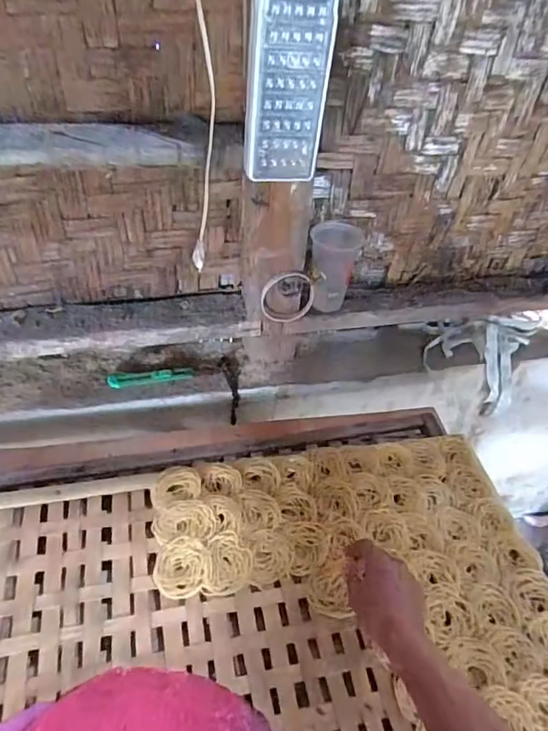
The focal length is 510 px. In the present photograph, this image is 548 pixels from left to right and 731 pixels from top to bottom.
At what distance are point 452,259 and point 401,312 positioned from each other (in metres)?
0.14

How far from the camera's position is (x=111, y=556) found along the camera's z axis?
2.163 feet

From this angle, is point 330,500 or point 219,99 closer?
point 219,99

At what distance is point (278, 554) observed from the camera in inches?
26.46

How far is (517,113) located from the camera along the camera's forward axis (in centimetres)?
73.8

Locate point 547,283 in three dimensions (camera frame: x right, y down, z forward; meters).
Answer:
(0.523, -0.157, 0.974)

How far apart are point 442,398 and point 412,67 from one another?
23.45 inches

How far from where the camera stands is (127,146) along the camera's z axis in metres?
0.60

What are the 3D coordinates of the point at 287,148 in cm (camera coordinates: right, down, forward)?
(1.6, -25.0, 58.8)

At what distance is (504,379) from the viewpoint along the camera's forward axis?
985 mm

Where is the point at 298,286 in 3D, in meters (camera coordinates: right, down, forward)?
(0.038, -0.125, 0.801)

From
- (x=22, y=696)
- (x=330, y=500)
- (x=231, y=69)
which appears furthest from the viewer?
(x=330, y=500)

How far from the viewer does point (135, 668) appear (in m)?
0.57

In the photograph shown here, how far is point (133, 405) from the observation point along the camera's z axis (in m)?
0.85

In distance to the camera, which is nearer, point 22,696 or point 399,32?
point 22,696

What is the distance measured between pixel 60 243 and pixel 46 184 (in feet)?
0.31

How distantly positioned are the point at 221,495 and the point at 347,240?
439 mm

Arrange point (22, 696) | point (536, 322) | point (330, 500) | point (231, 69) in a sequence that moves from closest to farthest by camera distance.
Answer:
point (22, 696) < point (231, 69) < point (330, 500) < point (536, 322)

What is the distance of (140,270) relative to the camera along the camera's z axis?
0.83m

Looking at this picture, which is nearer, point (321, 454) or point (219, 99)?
point (219, 99)

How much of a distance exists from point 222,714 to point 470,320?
782mm

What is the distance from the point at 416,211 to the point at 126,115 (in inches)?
18.44

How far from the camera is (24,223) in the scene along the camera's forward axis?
716 millimetres
